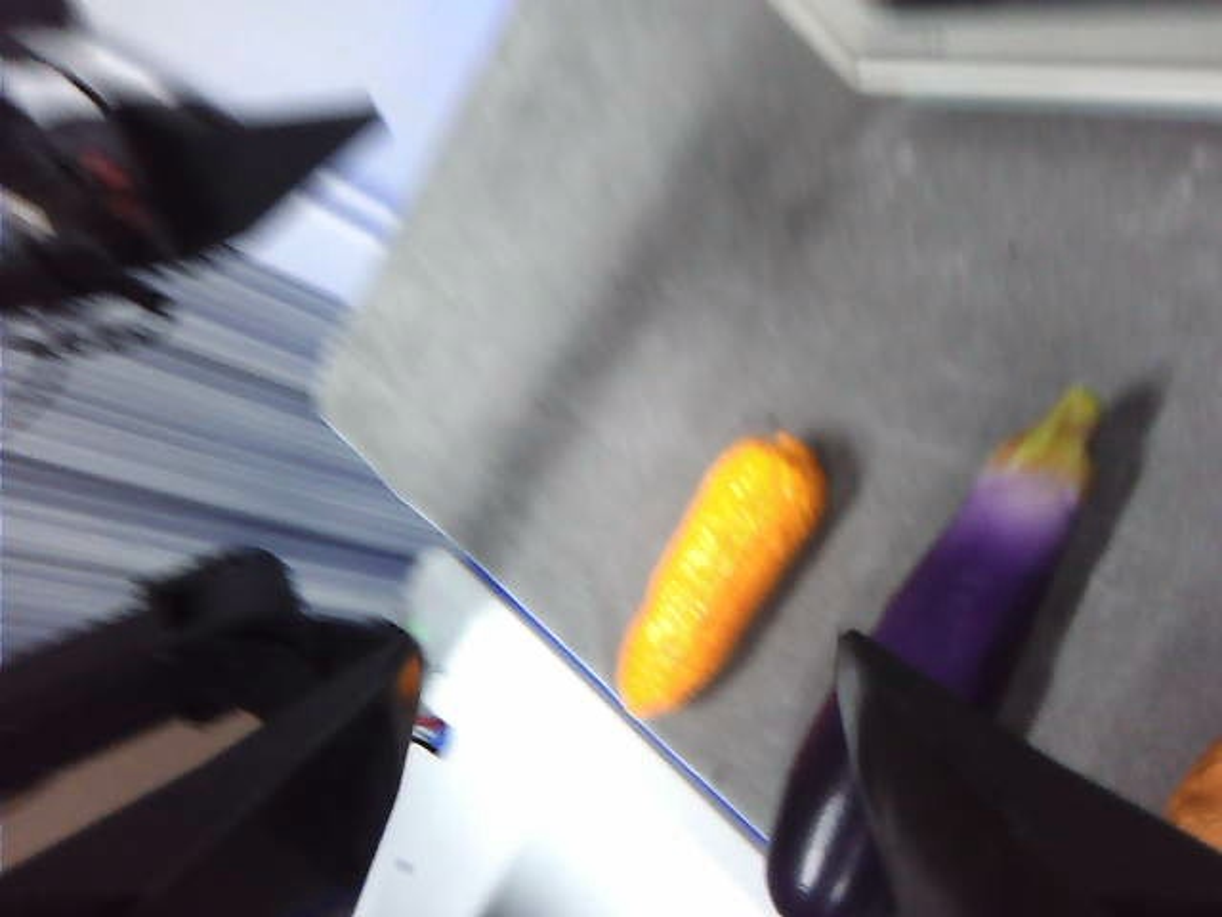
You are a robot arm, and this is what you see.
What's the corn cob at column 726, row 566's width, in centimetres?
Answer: 4.8 centimetres
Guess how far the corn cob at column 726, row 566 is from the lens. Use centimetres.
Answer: 34.9 centimetres
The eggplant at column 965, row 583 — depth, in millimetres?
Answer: 276 millimetres
